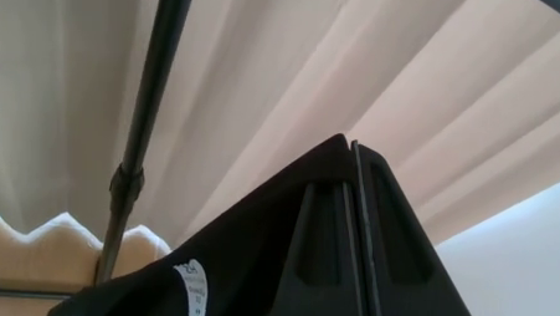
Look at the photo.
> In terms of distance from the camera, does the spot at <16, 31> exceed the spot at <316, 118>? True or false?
False
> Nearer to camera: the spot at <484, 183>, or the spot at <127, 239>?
The spot at <484, 183>
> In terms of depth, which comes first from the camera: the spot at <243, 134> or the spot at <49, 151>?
The spot at <243, 134>
